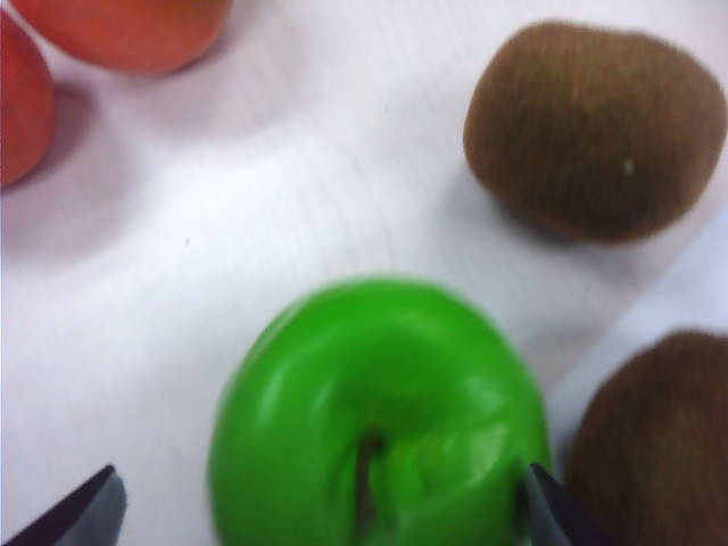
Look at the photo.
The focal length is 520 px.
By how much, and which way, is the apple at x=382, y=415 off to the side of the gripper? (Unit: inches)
Right by 0.4 in
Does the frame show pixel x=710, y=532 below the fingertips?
Yes
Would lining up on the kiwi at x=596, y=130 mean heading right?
Yes
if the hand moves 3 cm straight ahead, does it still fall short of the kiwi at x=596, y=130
Yes
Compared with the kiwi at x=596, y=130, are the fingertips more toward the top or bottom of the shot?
Bottom
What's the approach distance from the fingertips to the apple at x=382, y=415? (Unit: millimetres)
13 mm
